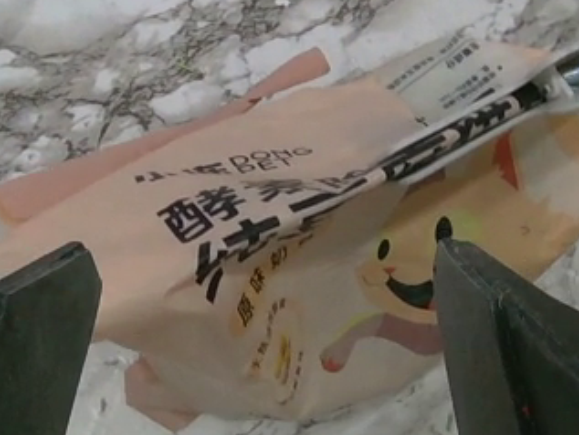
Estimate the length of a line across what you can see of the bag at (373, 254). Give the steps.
True size: about 12.9 cm
Endpoints: (318, 89), (414, 376)
Size in the image = sqrt((414 - 318)^2 + (376 - 89)^2) = 303 px
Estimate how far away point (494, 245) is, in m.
0.279
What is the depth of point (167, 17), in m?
0.414
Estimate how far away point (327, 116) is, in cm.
29.0
